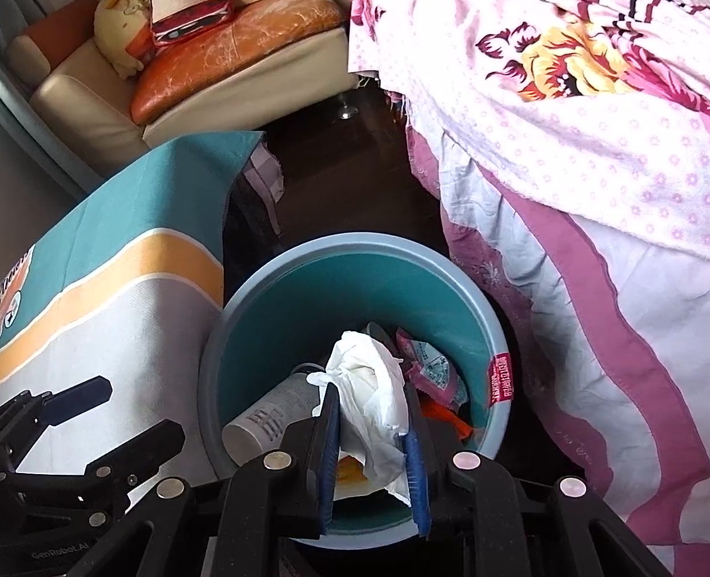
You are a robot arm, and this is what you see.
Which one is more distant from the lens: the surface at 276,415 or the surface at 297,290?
The surface at 297,290.
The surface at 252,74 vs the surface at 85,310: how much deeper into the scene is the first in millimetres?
517 mm.
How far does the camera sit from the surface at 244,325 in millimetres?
290 mm.
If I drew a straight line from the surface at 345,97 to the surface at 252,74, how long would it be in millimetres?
357 mm.
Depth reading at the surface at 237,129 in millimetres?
908 mm.
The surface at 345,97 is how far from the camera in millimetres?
1039 mm.
